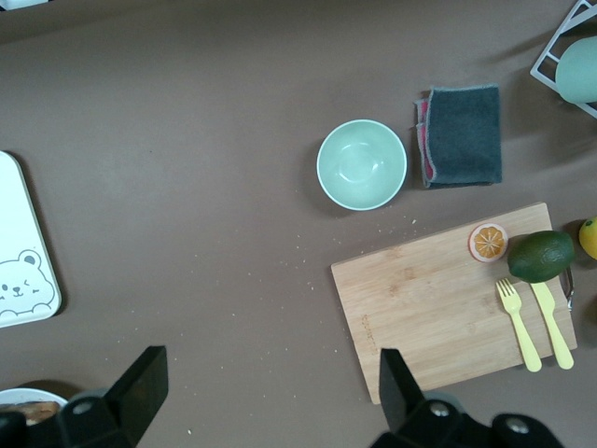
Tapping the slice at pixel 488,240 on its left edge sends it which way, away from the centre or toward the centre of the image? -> away from the centre
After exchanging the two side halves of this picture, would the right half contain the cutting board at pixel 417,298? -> no
